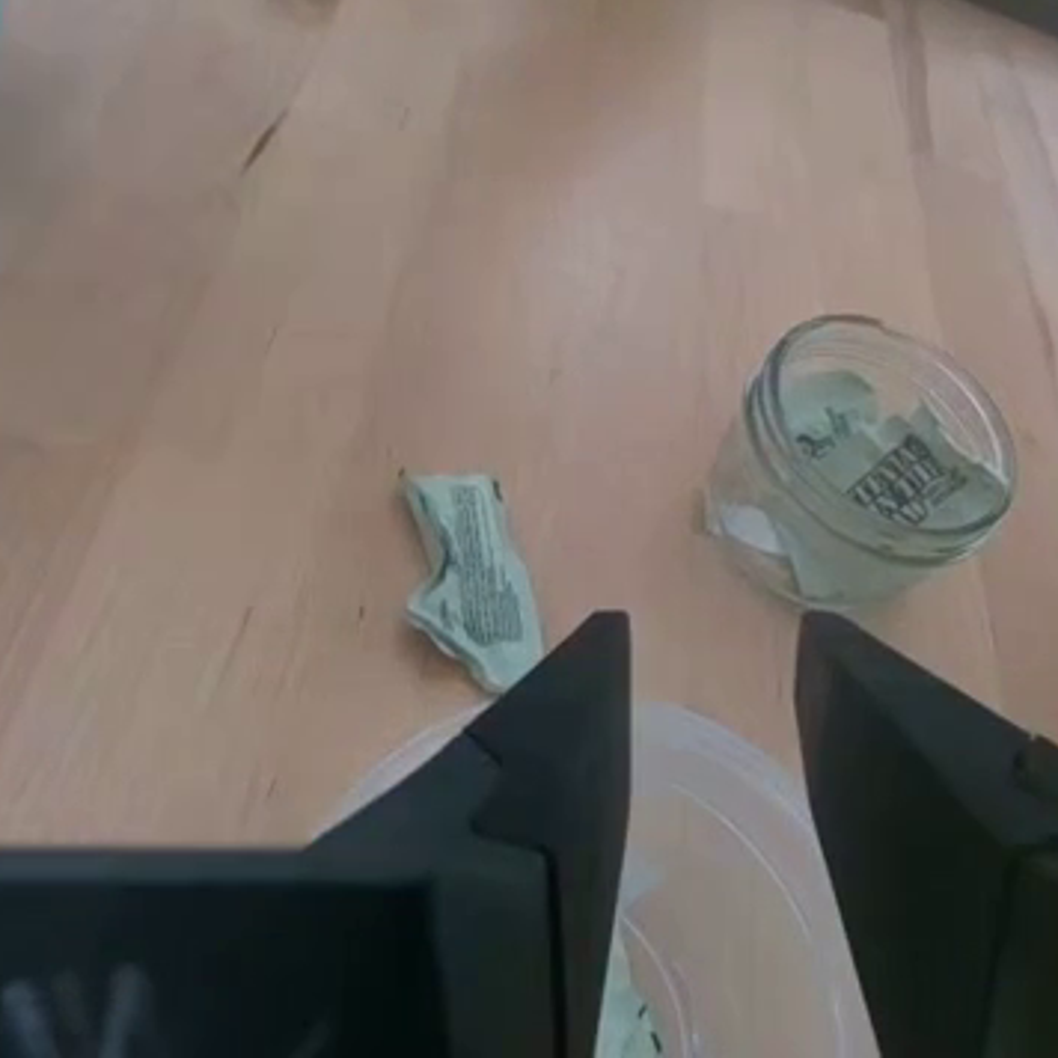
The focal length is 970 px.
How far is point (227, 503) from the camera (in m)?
0.228
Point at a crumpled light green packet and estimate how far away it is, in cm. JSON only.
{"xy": [474, 583], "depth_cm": 23.2}
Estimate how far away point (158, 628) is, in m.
0.208
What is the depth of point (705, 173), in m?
0.364
